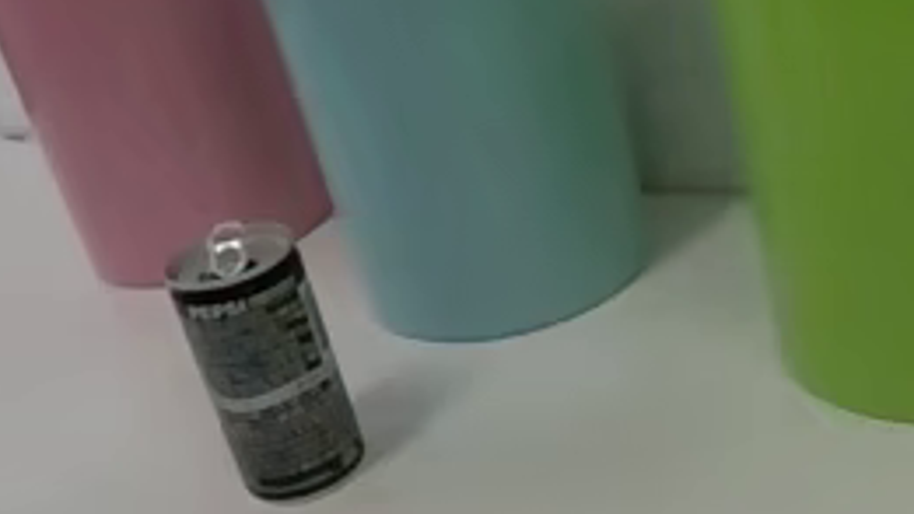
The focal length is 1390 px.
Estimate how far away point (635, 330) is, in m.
0.636
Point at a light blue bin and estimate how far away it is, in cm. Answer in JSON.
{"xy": [457, 64], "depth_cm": 59.3}
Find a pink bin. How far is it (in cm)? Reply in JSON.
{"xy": [120, 54], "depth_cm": 72.7}
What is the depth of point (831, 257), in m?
0.507
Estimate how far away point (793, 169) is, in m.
0.500
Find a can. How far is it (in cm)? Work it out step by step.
Position in the image: (260, 365)
Edge pixels: (218, 227), (312, 494)
Apparent size = sqrt((312 - 218)^2 + (494 - 227)^2) = 283 px
Real size: about 11.5 cm
Distance from the camera = focal length * real size / apparent size = 1390 * 11.5 / 283 = 56.5 cm
